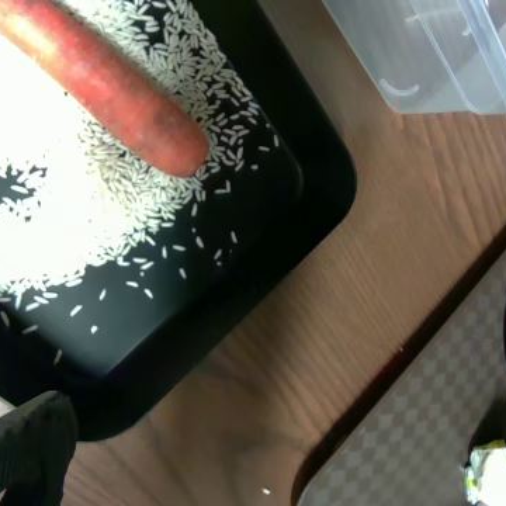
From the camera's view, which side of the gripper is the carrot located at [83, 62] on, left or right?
Left.

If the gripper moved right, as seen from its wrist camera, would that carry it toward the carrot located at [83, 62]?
No.

